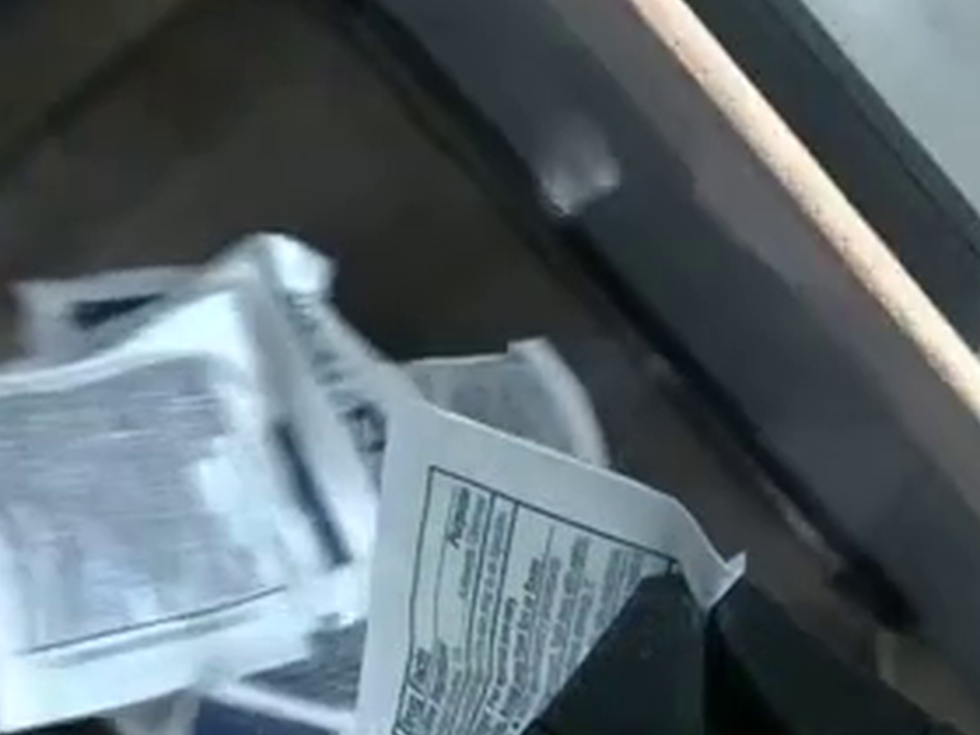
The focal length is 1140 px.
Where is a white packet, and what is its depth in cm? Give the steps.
Location: (134, 544)
Opposite edges: (65, 366), (153, 694)
Span in pixels = sqrt((153 - 65)^2 + (694 - 366)^2) = 340 px
Actual span ≈ 4.4 cm
Depth = focal length * actual span / span in pixels = 1140 * 4.4 / 340 = 14.8 cm
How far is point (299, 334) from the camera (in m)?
0.145
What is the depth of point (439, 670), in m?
0.147
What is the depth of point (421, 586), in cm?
14.6
